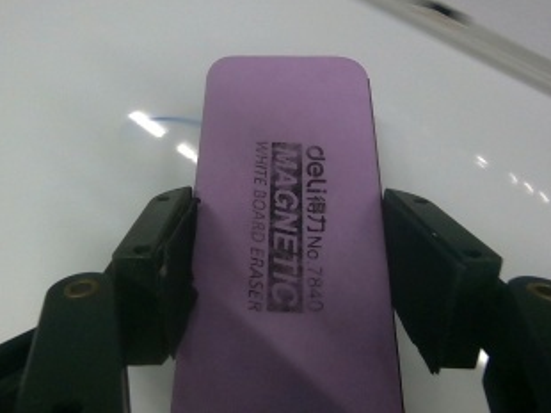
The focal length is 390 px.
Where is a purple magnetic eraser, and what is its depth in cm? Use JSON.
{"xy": [287, 349], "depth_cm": 7.7}
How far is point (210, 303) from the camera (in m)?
0.081
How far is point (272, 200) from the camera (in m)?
0.088
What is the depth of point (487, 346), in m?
0.066
